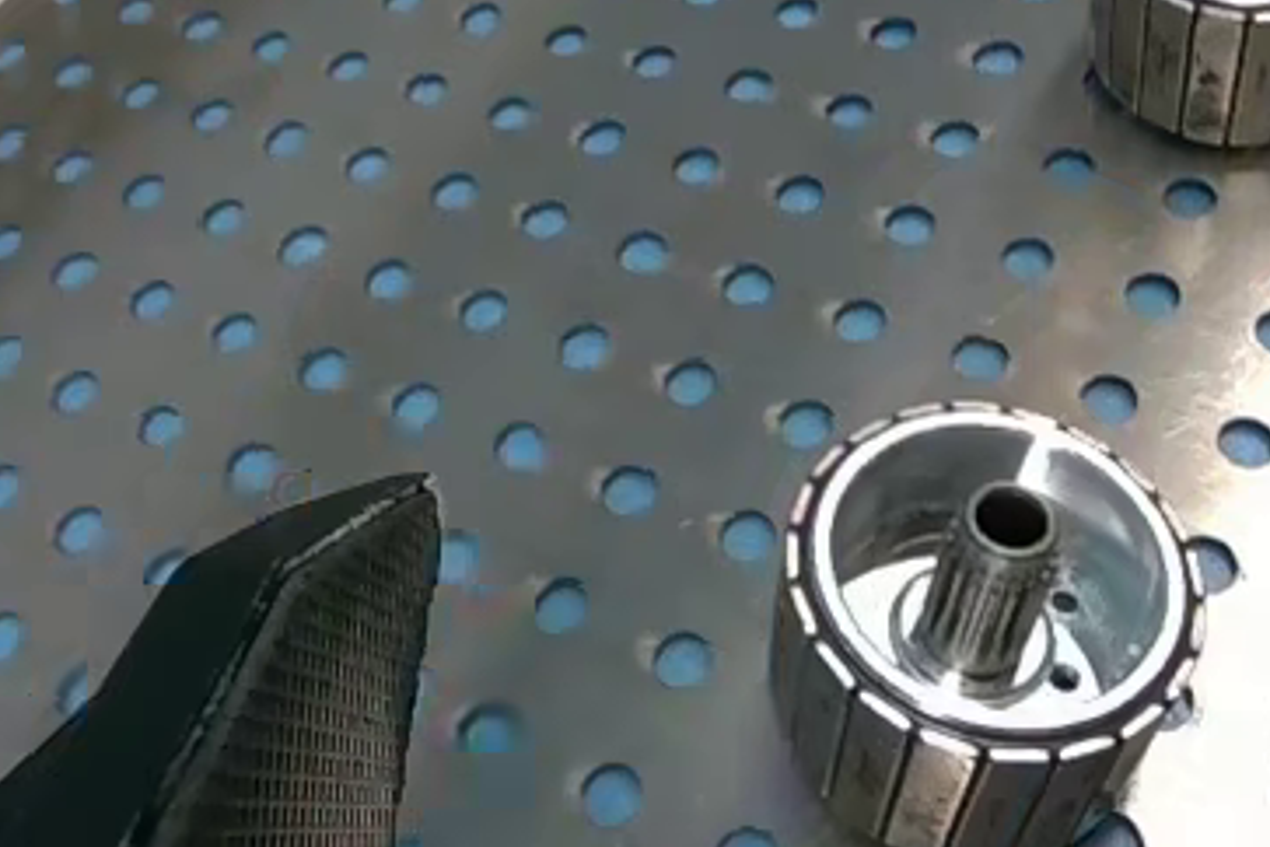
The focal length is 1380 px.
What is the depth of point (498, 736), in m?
0.145
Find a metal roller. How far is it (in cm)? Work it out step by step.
Pixel: (991, 635)
Opposite edges: (780, 605), (1187, 669)
Size in pixels = √((1187 - 780)² + (669 - 605)²) = 412 px
Physical size ≈ 3.6 cm
Distance = focal length × physical size / size in pixels = 1380 × 3.6 / 412 = 12.1 cm
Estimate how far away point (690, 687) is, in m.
0.145
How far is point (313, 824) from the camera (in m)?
0.077
